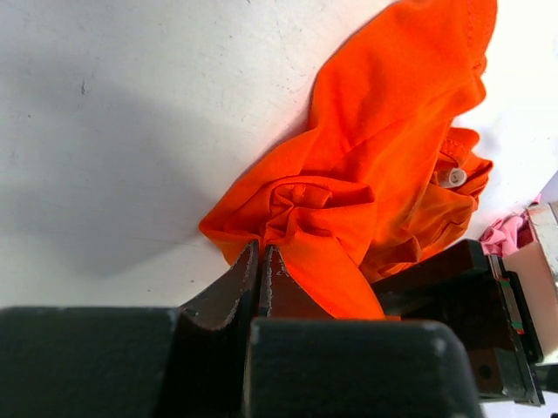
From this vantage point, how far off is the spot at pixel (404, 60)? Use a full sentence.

Looking through the camera, the spot at pixel (404, 60) is about 15.2 centimeters away.

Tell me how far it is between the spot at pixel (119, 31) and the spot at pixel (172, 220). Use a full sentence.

The Euclidean distance from the spot at pixel (119, 31) to the spot at pixel (172, 220) measures 7.3 centimeters.

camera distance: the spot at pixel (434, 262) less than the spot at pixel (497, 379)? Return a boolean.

false

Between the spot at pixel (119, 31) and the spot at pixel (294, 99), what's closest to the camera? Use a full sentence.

In the depth comparison of the spot at pixel (119, 31) and the spot at pixel (294, 99), the closer one is the spot at pixel (119, 31).

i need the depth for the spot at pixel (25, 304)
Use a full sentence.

In camera coordinates, the spot at pixel (25, 304) has a depth of 12.2 centimeters.

